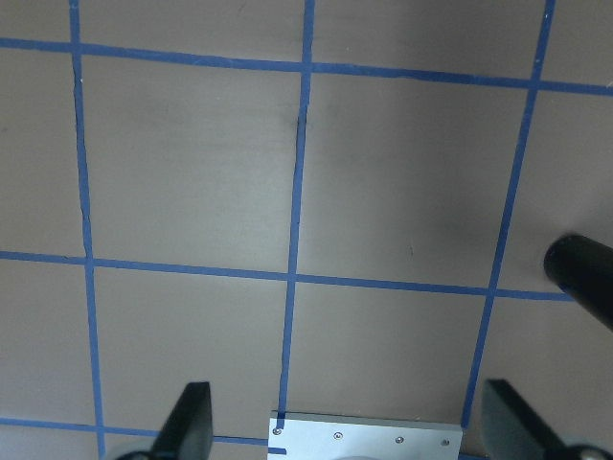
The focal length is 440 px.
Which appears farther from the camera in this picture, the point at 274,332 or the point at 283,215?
the point at 274,332

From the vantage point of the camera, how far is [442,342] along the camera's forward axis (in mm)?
552

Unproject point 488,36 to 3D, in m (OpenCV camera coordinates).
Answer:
(0.182, -0.198, 0.455)

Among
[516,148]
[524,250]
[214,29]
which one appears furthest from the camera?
[524,250]

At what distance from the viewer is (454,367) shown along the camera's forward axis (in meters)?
0.561

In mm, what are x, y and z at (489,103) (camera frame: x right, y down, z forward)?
(191, -134, 473)

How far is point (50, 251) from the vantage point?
20.62 inches

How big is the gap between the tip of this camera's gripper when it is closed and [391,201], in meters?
0.363

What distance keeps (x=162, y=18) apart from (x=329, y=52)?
6.85 inches

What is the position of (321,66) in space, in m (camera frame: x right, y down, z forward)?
(0.011, -0.170, 0.464)

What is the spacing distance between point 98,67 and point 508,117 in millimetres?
440

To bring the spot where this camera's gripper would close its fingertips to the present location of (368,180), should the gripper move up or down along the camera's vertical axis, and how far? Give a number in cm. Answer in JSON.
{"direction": "up", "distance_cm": 11.3}

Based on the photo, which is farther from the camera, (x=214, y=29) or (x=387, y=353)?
(x=387, y=353)

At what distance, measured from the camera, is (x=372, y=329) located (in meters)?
0.547

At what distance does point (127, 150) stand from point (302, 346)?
30.9 centimetres

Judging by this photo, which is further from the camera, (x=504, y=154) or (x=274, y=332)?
(x=274, y=332)

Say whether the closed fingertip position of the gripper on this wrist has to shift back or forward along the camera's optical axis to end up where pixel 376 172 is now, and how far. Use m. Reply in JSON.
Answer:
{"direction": "forward", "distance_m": 0.334}

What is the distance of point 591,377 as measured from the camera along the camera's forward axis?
0.564 m

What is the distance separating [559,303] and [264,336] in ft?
1.189

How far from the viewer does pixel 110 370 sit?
567mm

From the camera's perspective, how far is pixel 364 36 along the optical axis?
456mm

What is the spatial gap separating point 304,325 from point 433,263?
17.4cm

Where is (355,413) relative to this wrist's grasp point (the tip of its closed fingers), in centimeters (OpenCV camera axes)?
(4.7, 18.3, 42.1)

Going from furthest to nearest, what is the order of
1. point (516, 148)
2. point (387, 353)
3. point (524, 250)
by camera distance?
point (387, 353), point (524, 250), point (516, 148)

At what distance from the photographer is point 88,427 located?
592 millimetres

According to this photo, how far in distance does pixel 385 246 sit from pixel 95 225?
33.8cm

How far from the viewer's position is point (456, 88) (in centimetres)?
46.9
